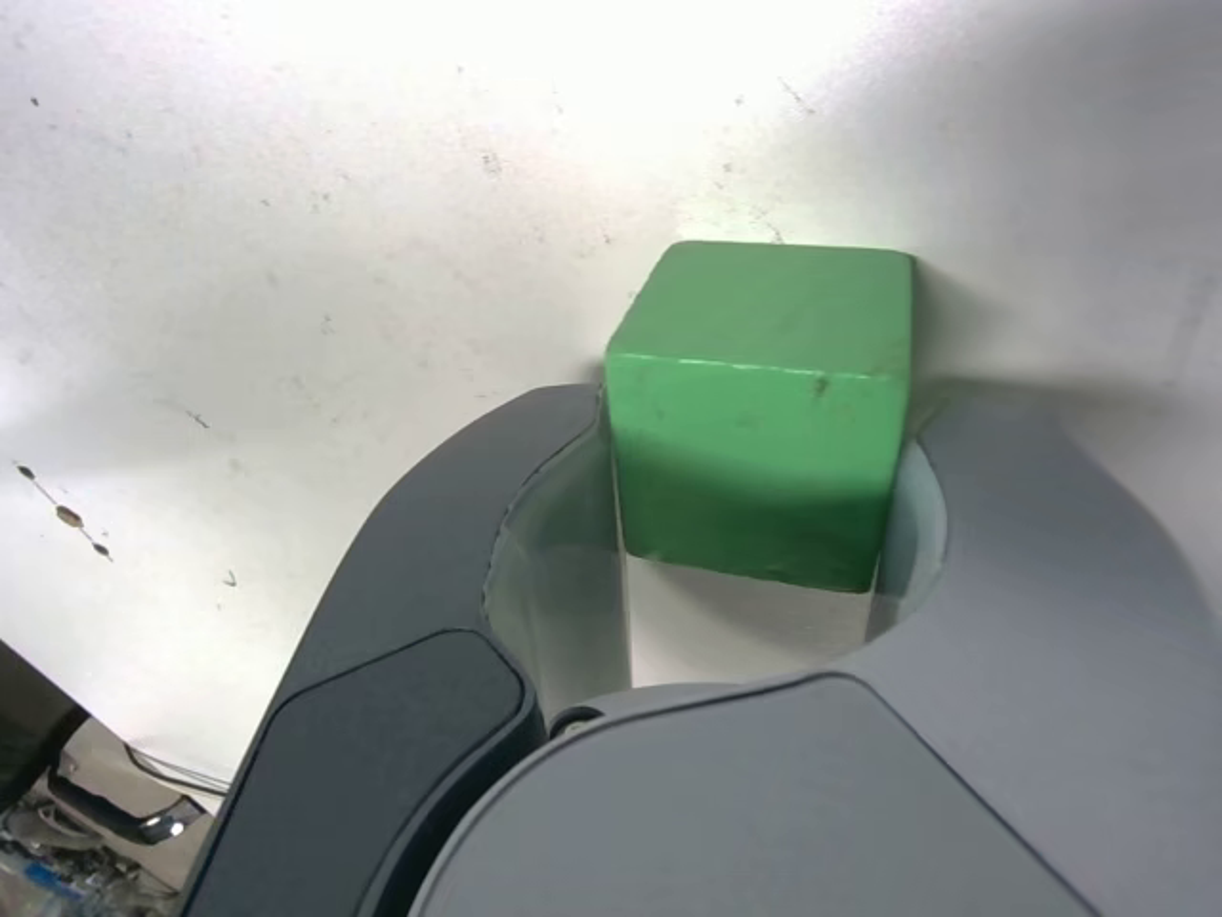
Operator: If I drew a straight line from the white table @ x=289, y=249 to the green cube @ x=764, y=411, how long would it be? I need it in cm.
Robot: 11.4 cm
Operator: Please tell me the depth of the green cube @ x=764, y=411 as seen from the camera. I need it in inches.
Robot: 3.8 in
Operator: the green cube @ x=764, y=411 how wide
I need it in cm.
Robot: 4.0 cm
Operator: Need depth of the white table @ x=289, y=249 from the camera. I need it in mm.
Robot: 159 mm
